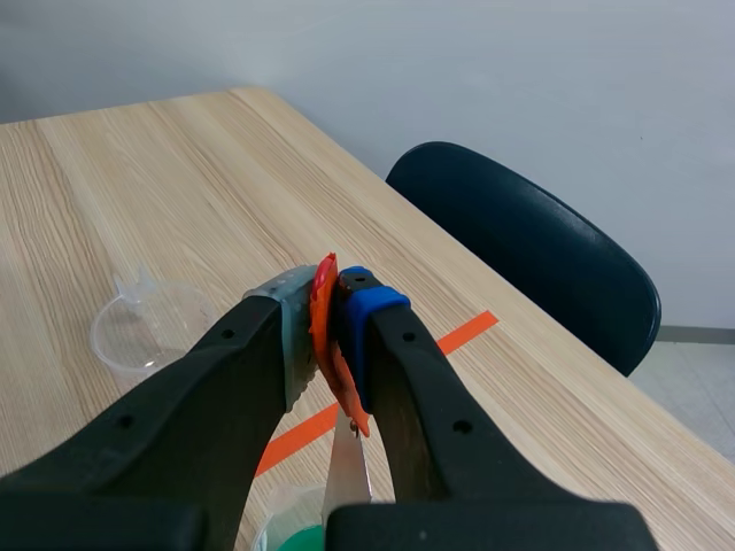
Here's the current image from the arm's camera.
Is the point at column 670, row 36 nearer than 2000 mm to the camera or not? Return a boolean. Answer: True
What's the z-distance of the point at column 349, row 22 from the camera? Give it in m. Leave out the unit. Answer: 0.804
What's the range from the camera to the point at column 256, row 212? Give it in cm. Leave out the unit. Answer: 60.6
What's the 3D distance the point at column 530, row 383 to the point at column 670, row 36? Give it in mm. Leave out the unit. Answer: 780
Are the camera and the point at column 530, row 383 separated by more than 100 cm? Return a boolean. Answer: False
